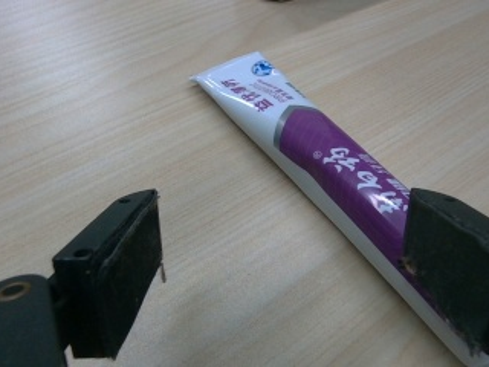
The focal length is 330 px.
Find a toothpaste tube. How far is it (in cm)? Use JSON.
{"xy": [336, 172], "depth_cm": 12.8}
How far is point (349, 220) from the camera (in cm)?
12.7
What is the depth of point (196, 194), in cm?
14.9
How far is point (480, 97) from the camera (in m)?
0.191
